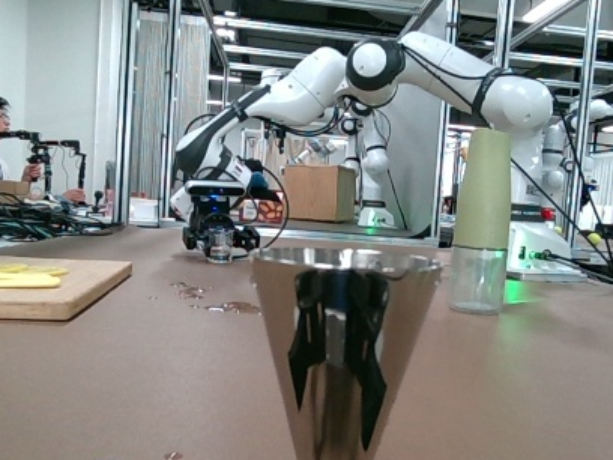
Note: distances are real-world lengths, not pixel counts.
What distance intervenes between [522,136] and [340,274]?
1075 millimetres

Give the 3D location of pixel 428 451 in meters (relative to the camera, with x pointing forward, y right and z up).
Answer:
(0.302, 0.065, -0.118)

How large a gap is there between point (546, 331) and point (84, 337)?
1.574 ft

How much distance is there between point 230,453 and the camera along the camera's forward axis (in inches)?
11.30

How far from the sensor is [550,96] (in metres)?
1.055

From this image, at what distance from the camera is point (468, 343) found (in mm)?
565

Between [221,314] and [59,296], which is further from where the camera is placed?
[221,314]

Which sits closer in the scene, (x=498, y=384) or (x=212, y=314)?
(x=498, y=384)

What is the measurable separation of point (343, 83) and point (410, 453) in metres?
1.011

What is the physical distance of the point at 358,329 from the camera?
122 millimetres

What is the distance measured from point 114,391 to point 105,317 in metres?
0.216

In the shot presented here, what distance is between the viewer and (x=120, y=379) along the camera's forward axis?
39.1 centimetres

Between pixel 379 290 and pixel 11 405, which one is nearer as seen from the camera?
pixel 379 290

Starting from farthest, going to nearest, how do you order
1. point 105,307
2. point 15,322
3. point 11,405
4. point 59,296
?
1. point 105,307
2. point 59,296
3. point 15,322
4. point 11,405

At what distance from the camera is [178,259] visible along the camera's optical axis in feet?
3.639

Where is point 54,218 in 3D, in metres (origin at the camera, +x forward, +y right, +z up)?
(1.634, -0.693, 0.030)

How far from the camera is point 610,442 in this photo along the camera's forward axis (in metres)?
0.327

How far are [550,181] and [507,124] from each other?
1.157ft

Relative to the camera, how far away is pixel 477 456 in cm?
30.1

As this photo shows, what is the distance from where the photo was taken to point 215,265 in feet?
3.426

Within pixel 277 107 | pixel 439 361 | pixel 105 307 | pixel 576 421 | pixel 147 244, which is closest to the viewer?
pixel 576 421

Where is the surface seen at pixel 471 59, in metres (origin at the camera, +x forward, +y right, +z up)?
(1.083, 0.307, 0.317)

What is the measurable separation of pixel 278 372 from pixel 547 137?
1.510 meters
